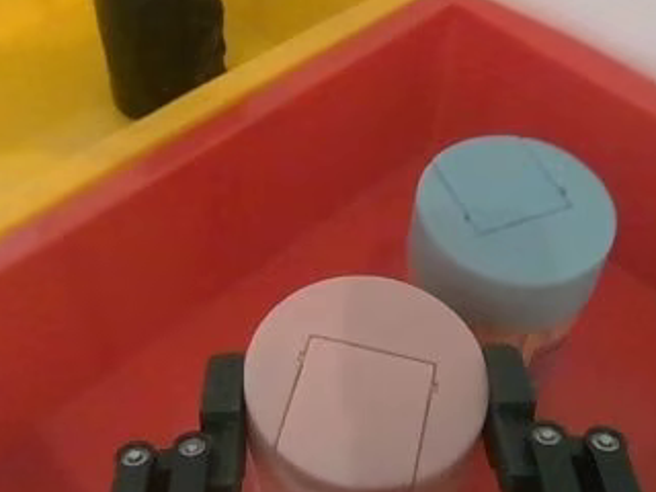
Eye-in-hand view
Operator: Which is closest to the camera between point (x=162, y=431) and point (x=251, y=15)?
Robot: point (x=162, y=431)
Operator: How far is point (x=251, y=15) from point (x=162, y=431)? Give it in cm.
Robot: 18.5 cm
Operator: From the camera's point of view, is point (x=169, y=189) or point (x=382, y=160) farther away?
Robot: point (x=382, y=160)
